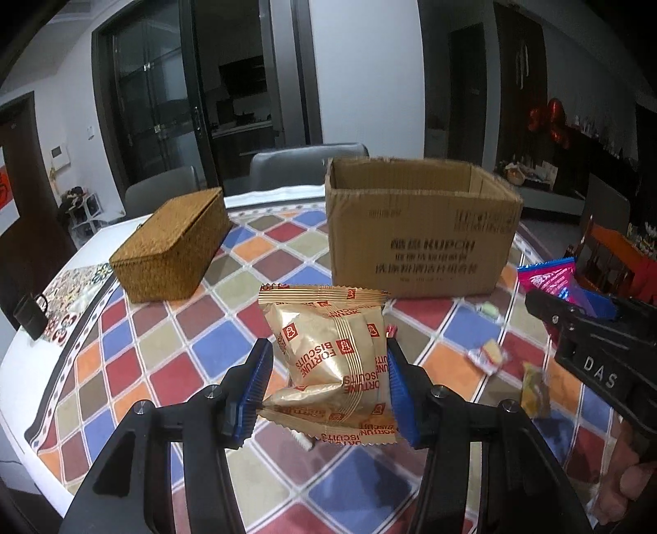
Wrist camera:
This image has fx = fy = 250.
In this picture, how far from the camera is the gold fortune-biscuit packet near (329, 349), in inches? 3.7
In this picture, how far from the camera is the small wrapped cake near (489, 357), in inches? 9.0
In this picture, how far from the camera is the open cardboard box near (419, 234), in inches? 10.0
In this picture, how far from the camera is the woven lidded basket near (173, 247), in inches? 12.4
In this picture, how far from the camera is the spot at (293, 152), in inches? 27.1
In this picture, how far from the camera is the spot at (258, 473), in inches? 6.7
